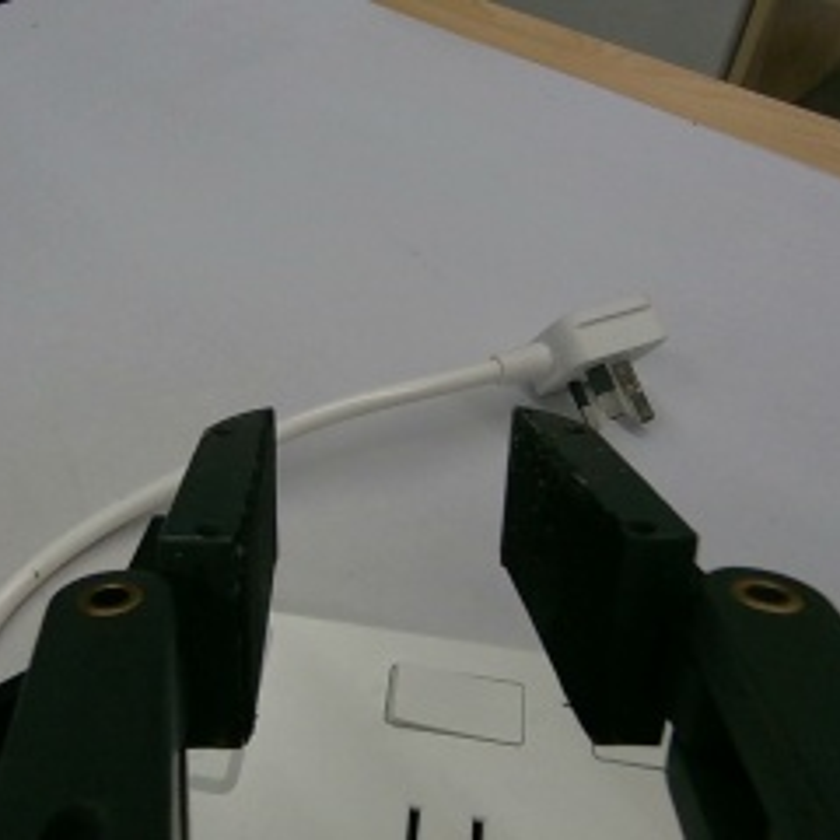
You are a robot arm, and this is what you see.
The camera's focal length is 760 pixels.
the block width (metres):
0.012
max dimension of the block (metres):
0.030
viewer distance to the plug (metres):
0.228
